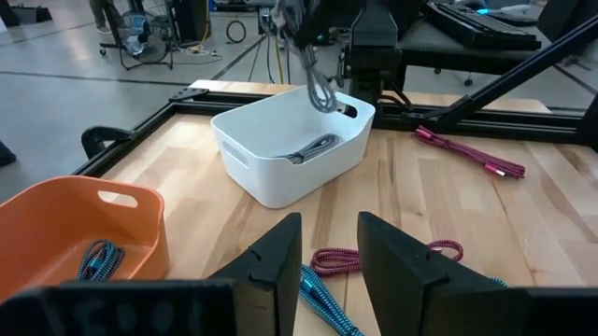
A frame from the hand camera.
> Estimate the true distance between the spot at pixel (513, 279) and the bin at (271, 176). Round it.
0.3 m
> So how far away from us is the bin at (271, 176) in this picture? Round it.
0.3 m
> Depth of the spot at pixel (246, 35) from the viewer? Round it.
4.0 m
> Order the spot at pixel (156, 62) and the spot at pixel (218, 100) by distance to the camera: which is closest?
the spot at pixel (218, 100)
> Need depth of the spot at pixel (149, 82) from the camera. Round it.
3.0 m
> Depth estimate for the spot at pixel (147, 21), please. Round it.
3.4 m
